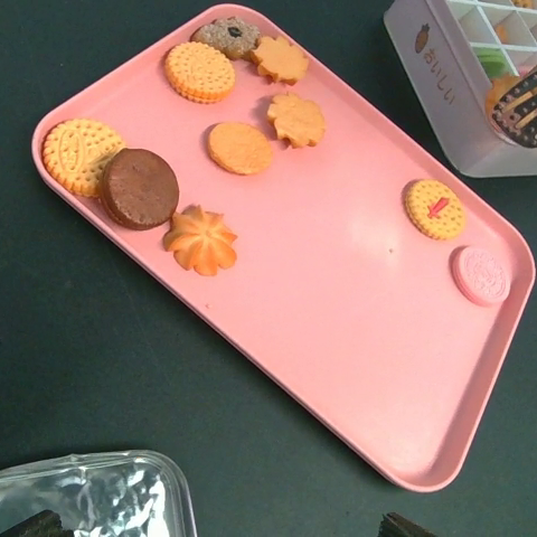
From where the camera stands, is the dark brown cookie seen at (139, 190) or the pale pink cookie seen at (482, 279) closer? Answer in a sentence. Of the dark brown cookie seen at (139, 190) and the pale pink cookie seen at (482, 279), the camera is closer to the dark brown cookie.
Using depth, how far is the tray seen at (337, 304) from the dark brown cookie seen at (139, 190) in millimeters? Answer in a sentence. A straight line from the tray seen at (337, 304) to the dark brown cookie seen at (139, 190) would be 137 mm long.
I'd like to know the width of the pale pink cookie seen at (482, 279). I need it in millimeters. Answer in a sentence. The physical width of the pale pink cookie seen at (482, 279) comes out to 46 mm.
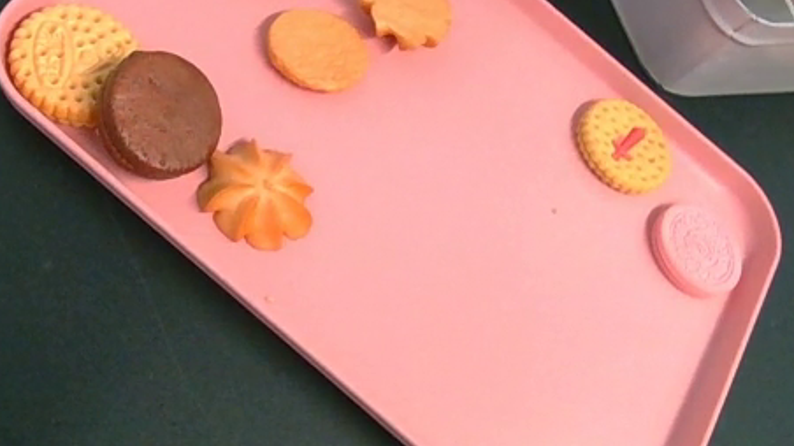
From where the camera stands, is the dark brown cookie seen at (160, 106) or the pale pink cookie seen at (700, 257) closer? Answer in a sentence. Of the dark brown cookie seen at (160, 106) and the pale pink cookie seen at (700, 257), the camera is closer to the dark brown cookie.
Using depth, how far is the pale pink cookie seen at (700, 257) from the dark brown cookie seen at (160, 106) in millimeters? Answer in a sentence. A straight line from the pale pink cookie seen at (700, 257) to the dark brown cookie seen at (160, 106) would be 243 mm long.
